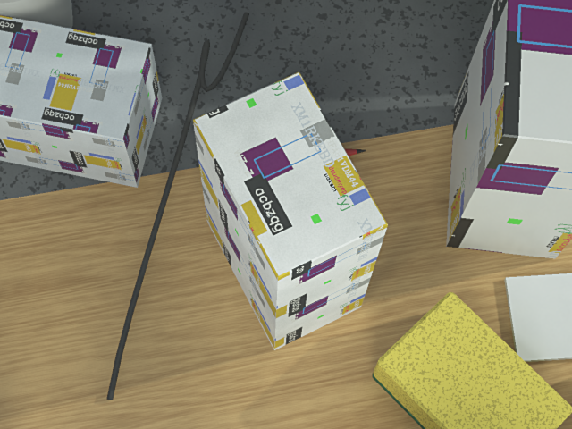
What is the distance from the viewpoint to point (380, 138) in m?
0.706

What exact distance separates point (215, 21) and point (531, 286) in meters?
0.280

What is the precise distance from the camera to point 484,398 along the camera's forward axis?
0.606 m

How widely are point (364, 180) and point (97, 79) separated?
185 millimetres

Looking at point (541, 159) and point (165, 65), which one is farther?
point (165, 65)

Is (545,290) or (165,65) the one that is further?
(165,65)

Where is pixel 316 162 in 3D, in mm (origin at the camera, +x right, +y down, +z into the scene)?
(16, -26, 532)

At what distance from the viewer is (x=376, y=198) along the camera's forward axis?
690 millimetres

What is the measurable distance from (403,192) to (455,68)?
0.101 meters

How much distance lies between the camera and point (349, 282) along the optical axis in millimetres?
591

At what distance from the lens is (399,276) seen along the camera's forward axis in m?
0.672

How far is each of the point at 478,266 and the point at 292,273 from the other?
19.9 cm

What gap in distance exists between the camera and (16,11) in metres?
0.649

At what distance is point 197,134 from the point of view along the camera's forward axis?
0.549m

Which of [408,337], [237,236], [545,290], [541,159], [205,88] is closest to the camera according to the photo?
[541,159]

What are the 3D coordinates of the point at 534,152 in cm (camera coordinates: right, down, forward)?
(12.6, -3.1, 53.4)

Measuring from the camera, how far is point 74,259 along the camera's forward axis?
0.671 metres

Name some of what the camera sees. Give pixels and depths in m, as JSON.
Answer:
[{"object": "box", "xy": [288, 208], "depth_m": 0.523}]
